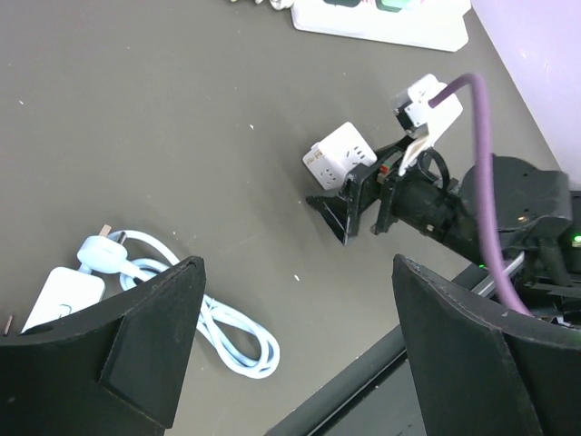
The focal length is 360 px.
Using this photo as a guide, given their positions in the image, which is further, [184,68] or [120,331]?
[184,68]

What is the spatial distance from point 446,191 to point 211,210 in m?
0.239

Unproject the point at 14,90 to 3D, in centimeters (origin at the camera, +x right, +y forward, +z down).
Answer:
(-26.9, 33.7, -12.3)

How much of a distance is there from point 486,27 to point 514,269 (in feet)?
1.634

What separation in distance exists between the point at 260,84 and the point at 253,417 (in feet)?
1.246

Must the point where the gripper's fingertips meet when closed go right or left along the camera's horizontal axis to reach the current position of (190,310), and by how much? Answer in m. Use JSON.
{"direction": "left", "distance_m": 0.040}

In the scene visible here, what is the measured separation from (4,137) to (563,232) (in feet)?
1.607

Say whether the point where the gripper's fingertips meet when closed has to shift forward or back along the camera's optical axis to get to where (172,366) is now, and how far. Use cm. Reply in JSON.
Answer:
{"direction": "back", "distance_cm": 3.7}

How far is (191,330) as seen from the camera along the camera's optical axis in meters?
0.131

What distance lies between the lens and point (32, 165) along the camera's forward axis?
33.0cm

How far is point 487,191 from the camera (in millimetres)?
245

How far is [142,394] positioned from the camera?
0.304 feet

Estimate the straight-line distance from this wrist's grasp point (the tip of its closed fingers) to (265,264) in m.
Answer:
0.252

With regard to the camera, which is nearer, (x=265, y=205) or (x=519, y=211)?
(x=519, y=211)

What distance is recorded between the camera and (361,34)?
495mm

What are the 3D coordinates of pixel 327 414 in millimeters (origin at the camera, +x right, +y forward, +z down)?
(36, 394, 219)

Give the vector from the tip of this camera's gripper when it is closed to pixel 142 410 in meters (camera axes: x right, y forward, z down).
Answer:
(-0.041, -0.057, 0.031)

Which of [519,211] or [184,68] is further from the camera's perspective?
[184,68]

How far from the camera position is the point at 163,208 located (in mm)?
367

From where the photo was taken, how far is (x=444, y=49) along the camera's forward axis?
0.563 meters

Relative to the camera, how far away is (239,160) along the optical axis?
0.410 meters

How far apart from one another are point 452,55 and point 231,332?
56.5 cm

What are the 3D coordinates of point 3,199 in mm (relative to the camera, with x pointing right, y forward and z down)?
(-263, 315, -17)

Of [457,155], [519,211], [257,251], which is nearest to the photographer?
[519,211]

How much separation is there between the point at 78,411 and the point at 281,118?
0.409 metres

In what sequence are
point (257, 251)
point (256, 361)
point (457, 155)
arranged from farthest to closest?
1. point (457, 155)
2. point (257, 251)
3. point (256, 361)

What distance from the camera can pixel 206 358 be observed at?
352 millimetres
